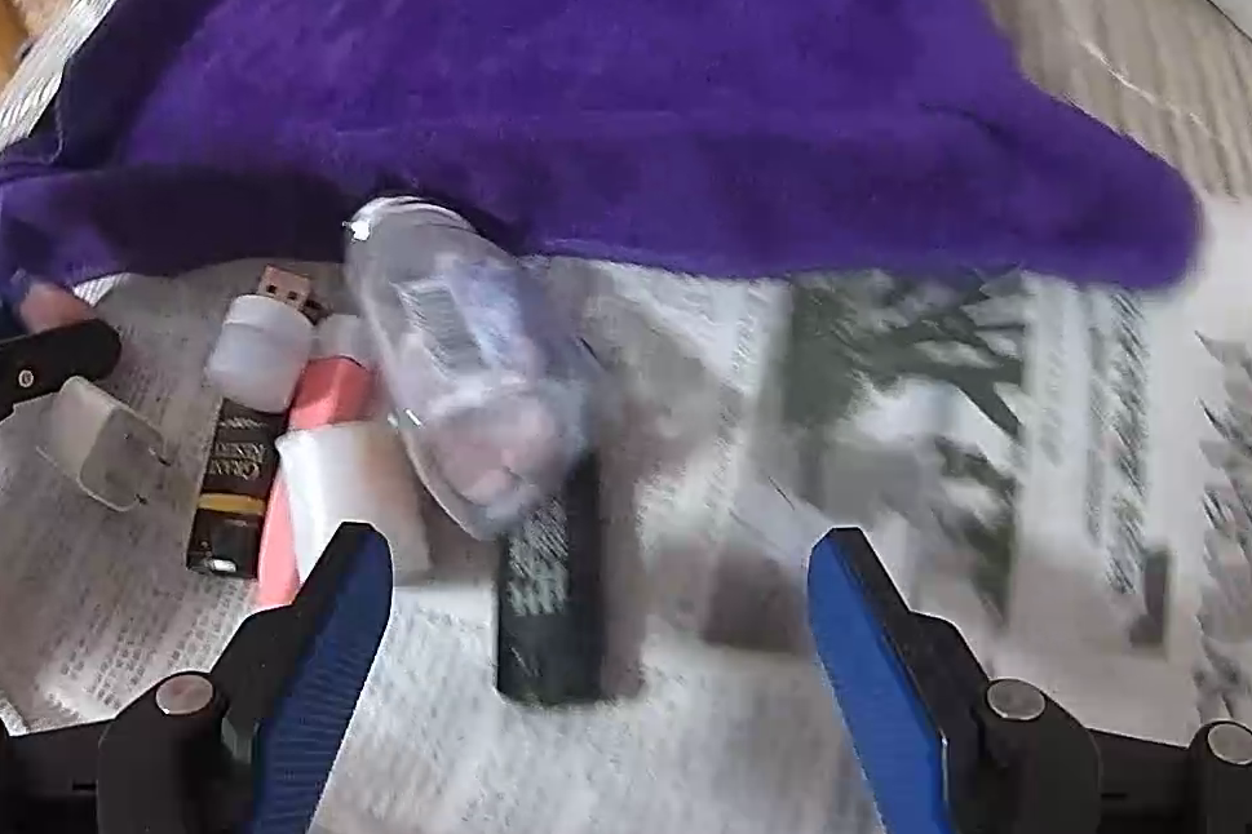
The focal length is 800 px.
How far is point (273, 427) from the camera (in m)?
0.18
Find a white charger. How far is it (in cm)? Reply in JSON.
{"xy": [101, 447], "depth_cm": 18.1}
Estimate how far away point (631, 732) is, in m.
0.14
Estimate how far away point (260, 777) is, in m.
0.07
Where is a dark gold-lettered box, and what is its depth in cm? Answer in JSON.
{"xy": [230, 492], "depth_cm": 17.9}
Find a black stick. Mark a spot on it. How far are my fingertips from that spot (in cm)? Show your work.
Where the fingertips would meet: at (607, 554), depth ≈ 12.9 cm
Black stick: at (553, 595), depth ≈ 14.7 cm
Ahead = object depth - fingertip depth = 14.7 - 12.9 = 1.8 cm
Right of the fingertips ≈ -1.0 cm
Down from the fingertips ≈ 1.3 cm
Distance = √(ahead² + right² + down²) = √(1.8² + (-1.0)² + 1.3²) = 2.4 cm
